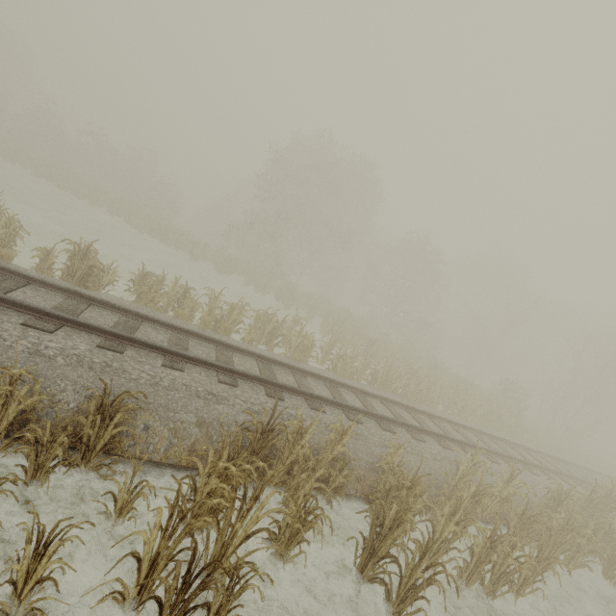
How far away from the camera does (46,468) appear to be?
3.86 metres

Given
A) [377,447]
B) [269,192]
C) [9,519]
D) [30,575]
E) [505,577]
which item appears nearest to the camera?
[30,575]

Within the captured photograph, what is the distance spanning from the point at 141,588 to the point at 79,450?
1987 millimetres

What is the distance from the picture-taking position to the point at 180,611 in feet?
10.1

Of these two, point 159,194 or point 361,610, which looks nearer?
point 361,610

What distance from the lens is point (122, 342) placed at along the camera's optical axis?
645cm

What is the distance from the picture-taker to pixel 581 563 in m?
7.78

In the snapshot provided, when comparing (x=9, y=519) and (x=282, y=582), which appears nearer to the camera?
(x=9, y=519)

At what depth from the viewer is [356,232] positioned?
27.7 metres

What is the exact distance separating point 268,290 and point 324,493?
2136cm

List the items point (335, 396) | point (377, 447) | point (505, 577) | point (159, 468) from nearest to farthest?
1. point (159, 468)
2. point (505, 577)
3. point (377, 447)
4. point (335, 396)

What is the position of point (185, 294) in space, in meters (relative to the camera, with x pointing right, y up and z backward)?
(-4.79, 0.55, -12.03)

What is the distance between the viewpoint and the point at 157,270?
58.9ft

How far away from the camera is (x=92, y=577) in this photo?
3.59 m

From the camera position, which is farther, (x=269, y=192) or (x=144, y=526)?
(x=269, y=192)

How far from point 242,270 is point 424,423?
21.6 meters

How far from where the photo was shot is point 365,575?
477 cm

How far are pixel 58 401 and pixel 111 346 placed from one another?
1.58 meters

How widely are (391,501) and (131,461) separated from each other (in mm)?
4776
